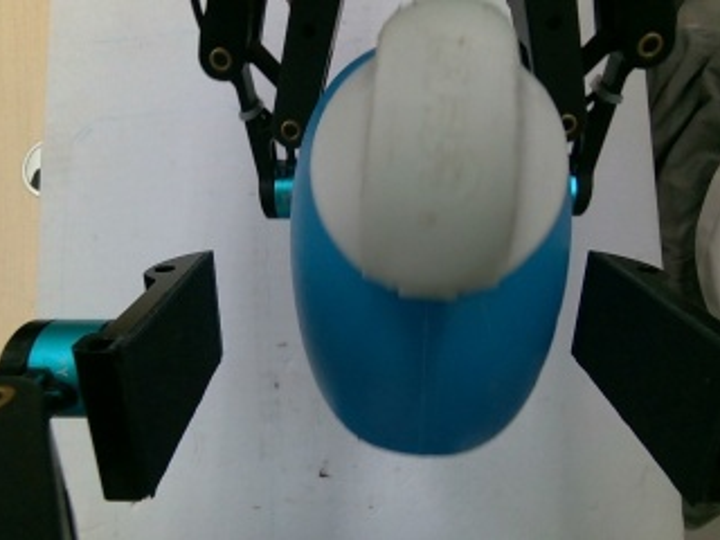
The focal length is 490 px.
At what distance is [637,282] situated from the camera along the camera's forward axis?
87 mm

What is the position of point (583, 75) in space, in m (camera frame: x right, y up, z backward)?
(0.054, 0.047, -0.118)

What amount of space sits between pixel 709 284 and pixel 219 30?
15.74 inches

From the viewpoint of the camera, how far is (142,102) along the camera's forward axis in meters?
0.414

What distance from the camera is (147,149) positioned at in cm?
40.9

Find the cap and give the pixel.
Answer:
[439,147]

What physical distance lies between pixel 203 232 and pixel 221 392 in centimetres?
12.9

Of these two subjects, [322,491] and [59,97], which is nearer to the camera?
[322,491]

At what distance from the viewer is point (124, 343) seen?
70 millimetres

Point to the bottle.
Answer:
(430, 347)

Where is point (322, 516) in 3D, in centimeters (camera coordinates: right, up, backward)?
(-2.8, -18.6, -36.7)

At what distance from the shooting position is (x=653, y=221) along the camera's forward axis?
0.366 metres

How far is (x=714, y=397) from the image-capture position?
6.9cm

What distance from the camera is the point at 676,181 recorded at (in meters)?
0.404

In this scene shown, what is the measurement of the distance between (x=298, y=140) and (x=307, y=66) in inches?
0.71

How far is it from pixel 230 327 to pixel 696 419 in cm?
35.1

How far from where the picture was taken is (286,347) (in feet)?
1.254

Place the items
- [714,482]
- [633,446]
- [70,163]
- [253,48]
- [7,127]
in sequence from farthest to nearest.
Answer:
[7,127]
[70,163]
[633,446]
[253,48]
[714,482]

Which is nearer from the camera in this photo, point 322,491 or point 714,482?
point 714,482
